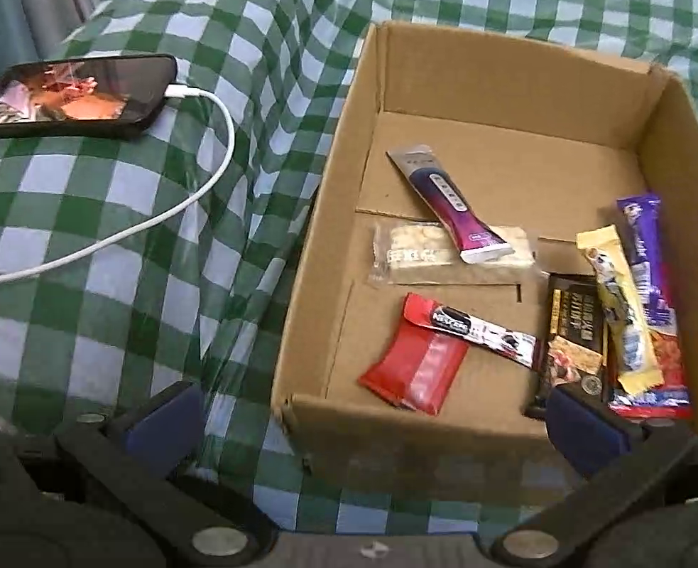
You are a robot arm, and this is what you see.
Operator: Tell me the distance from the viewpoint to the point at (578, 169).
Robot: 17.2 in.
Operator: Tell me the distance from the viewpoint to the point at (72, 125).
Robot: 11.5 in.
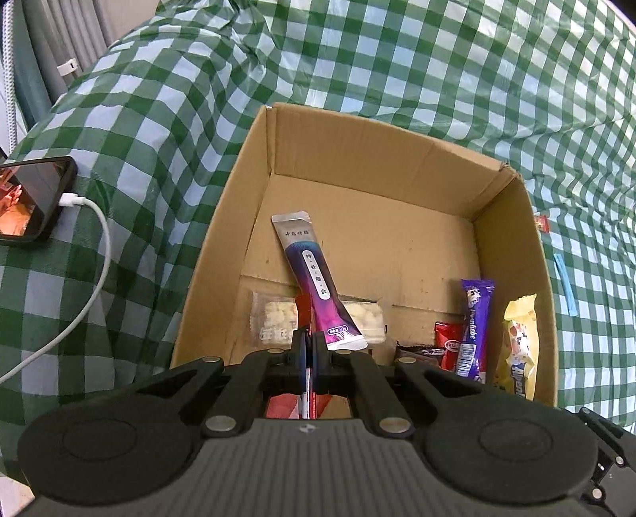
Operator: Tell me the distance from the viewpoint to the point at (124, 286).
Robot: 8.6 in.
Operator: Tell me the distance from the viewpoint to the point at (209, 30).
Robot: 11.5 in.
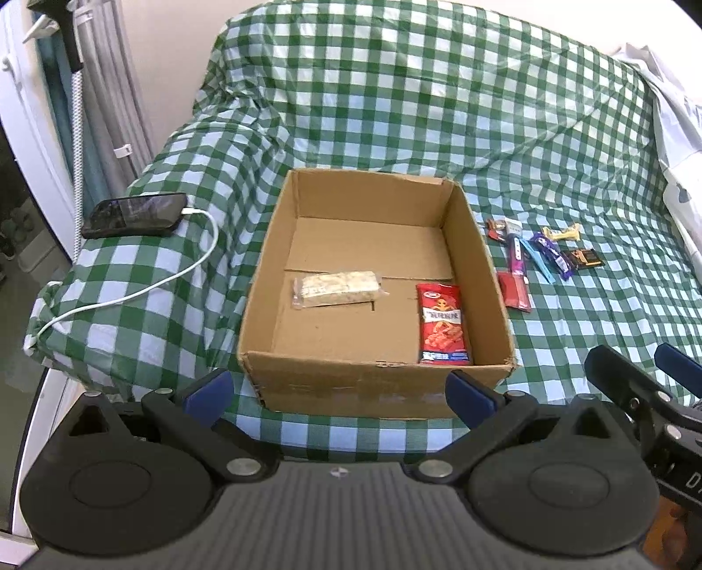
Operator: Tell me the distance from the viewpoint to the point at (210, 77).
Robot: 25.1 in.
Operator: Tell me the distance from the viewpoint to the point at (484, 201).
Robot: 25.3 in.
